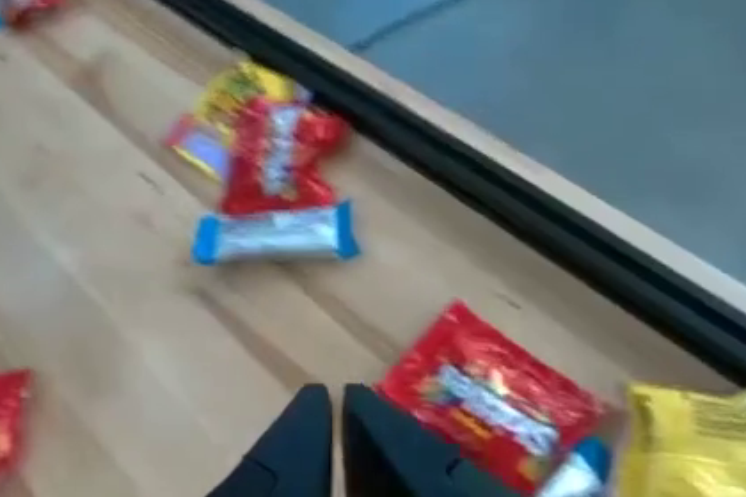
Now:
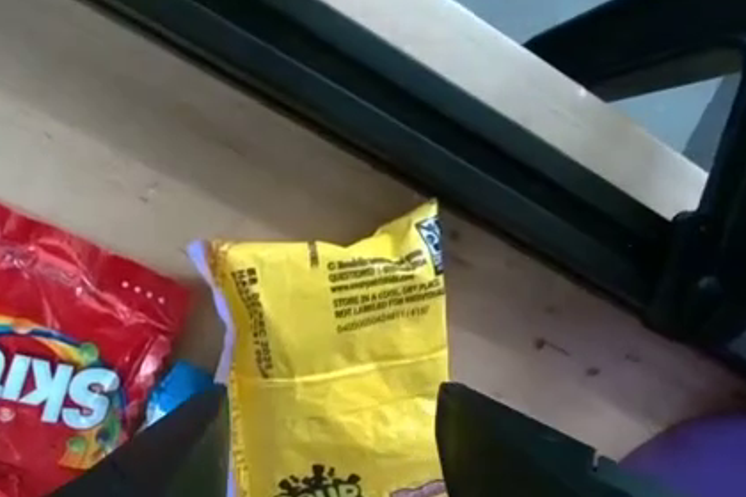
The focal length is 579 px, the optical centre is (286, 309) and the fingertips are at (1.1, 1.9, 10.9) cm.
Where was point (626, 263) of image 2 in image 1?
out of view
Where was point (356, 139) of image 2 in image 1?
[717, 352]
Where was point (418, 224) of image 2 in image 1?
out of view
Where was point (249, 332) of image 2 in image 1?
[640, 427]
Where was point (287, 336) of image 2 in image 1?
[664, 429]
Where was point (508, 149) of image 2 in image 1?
out of view
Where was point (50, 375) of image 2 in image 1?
[523, 421]
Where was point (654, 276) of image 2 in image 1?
out of view
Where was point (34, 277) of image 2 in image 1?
[527, 378]
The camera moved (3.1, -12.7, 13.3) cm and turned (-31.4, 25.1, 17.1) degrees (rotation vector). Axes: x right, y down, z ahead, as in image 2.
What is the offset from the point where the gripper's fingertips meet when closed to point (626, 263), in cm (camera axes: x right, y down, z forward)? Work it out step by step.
Same point in image 1: out of view, so can't triangulate
Estimated depth: about 14.3 cm
Right of the camera = (x - centre x) * depth / focal length = (626 - 286) * 14.3 / 579 = 8.4 cm
Down from the camera = (y - centre y) * depth / focal length = (263 - 309) * 14.3 / 579 = -1.1 cm
Offset = (right, down, depth) - fingertips = (8.4, -1.1, 14.3) - (1.1, 1.9, 10.9) = (7.3, -3.0, 3.4) cm
Would the fingertips close on that exact spot? no
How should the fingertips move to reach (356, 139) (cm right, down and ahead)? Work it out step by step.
Same point in image 1: (717, 352)
Lens distortion: small
With the camera's turn undone = (717, 352) rotated by (31.4, -25.1, -17.1) degrees = (387, -57)
Parallax in y = -57 - 139 = -196 px
Pixels from centre = -57 - 309 = -366 px
Depth = (focal length * move down - pixels from centre * move ahead) / parallax = (579 * (-12.7) - (-366) * 13.3) / (-196) = (-7353.3 - (-4867.8)) / (-196) = -2485.5 / (-196) = 12.7 cm
Right of the camera = (x - centre x) * depth / focal length = (356 - 286) * 12.7 / 579 = 1.5 cm
Down from the camera = (y - centre y) * depth / focal length = (139 - 309) * 12.7 / 579 = -3.7 cm
Offset = (right, down, depth) - fingertips = (1.5, -3.7, 12.7) - (1.1, 1.9, 10.9) = (0.4, -5.6, 1.8) cm
Would the fingertips close on that exact spot? no
